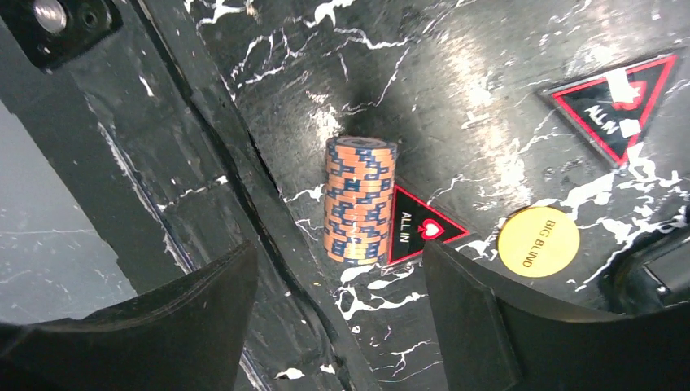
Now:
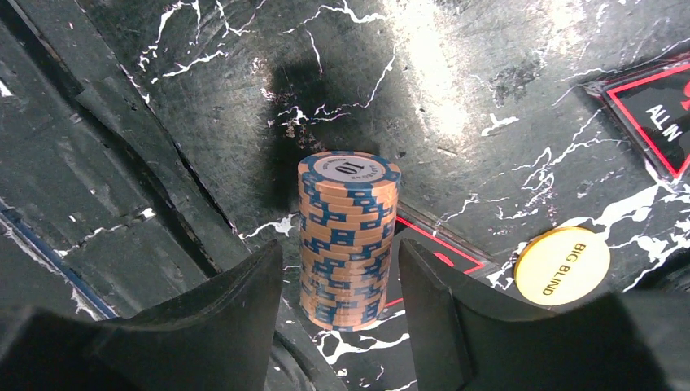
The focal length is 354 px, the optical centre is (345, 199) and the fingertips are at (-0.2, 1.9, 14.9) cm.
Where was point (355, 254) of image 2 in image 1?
[360, 198]
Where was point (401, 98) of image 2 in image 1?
[402, 100]
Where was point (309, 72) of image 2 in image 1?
[339, 81]
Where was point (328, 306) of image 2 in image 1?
[341, 241]
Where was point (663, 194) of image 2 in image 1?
[618, 181]
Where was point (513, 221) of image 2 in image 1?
[492, 199]
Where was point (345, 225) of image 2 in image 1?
[354, 175]
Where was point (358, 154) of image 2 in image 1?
[371, 138]
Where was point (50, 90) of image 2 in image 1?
[176, 93]
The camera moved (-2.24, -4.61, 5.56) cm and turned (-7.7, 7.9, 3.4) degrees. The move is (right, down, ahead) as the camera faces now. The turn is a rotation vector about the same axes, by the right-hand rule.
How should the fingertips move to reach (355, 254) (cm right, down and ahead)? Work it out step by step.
Match in image 1: (360, 198)
Lens distortion: small
With the camera's turn undone = (360, 198) rotated by (7.7, -7.9, -3.4) degrees = (309, 151)
Disparity in y = 151 − 254 = -103 px
Pixels from centre = 151 − 199 = -48 px
Depth = (focal length × move down − pixels from centre × move ahead) ÷ disparity = (354 × (-4.61) − (-48) × 5.56) ÷ (-103) = (-1631.94 − (-266.88)) ÷ (-103) = -1365.06 ÷ (-103) = 13.3 cm
Right of the camera = (x − centre x) × depth ÷ focal length = (355 − 345) × 13.3 ÷ 354 = 0.4 cm
Down from the camera = (y − centre y) × depth ÷ focal length = (254 − 199) × 13.3 ÷ 354 = 2.1 cm
Offset = (right, down, depth) − fingertips = (0.4, 2.1, 13.3) − (-0.2, 1.9, 14.9) = (0.6, 0.2, -1.6) cm
Would closing now pinch that exact spot? maybe
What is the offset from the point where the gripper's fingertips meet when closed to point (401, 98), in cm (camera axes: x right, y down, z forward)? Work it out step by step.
Match in image 1: (402, 100)
Lens distortion: small
With the camera's turn undone = (402, 100) rotated by (7.7, -7.9, -3.4) degrees = (347, 46)
Disparity in x = 347 − 401 = -54 px
Pixels from centre = 347 − 345 = 2 px
Depth = (focal length × move right − pixels from centre × move ahead) ÷ disparity = (354 × (-2.24) − 2 × 5.56) ÷ (-54) = (-792.96 − 11.12) ÷ (-54) = -804.08 ÷ (-54) = 14.9 cm
Right of the camera = (x − centre x) × depth ÷ focal length = (401 − 345) × 14.9 ÷ 354 = 2.4 cm
Down from the camera = (y − centre y) × depth ÷ focal length = (98 − 199) × 14.9 ÷ 354 = -4.3 cm
Offset = (right, down, depth) − fingertips = (2.4, -4.3, 14.9) − (-0.2, 1.9, 14.9) = (2.6, -6.2, 0.0) cm
Would closing now pinch that exact spot? no
